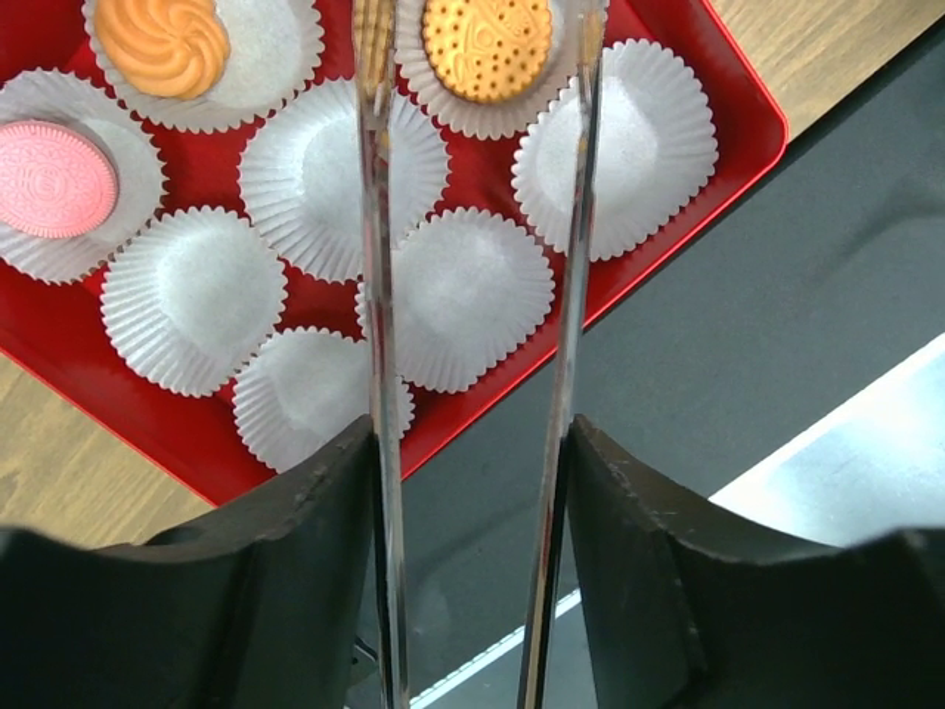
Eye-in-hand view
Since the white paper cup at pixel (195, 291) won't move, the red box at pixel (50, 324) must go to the right in the image to meet it.
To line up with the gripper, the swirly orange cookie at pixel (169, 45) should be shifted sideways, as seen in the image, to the right.
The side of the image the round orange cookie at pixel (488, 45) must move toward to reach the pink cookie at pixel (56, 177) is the left.
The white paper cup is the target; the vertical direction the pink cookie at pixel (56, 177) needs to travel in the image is down.
